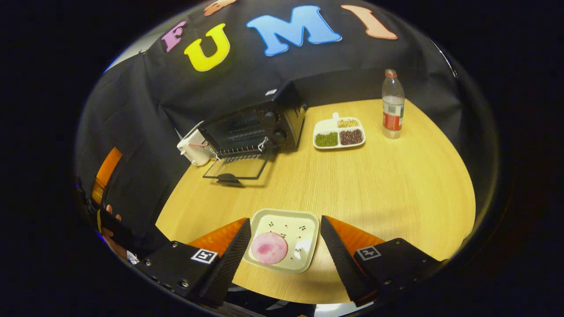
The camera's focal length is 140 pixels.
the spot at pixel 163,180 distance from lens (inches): 35.1
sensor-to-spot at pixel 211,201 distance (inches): 15.9
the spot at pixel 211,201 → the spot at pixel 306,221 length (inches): 12.4
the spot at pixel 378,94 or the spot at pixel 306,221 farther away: spot at pixel 378,94
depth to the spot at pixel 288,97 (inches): 15.3
